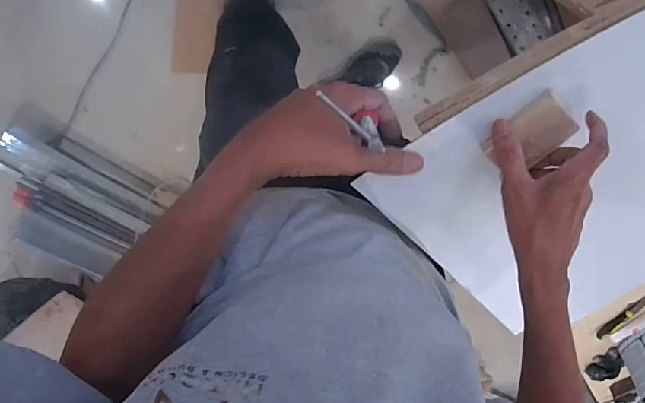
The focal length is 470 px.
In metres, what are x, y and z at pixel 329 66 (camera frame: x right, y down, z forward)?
(0.011, -0.377, 1.270)

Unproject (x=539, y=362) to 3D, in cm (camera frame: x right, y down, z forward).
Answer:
(19.6, 14.3, 37.2)

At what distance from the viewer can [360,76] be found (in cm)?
120.4

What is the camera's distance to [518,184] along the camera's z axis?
38.4cm

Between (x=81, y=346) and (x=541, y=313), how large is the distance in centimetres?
37.9

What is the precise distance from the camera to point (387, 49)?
124.3 cm

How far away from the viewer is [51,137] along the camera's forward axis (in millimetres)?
1135

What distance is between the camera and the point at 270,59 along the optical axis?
0.649m

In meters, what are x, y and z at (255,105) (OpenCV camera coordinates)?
(-0.087, -0.124, 0.586)

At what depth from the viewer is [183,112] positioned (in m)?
1.245

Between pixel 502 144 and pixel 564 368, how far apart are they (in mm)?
214

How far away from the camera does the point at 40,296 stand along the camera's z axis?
3.704ft

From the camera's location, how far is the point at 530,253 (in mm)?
374

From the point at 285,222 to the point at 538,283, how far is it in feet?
0.800

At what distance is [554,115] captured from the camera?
0.384 meters
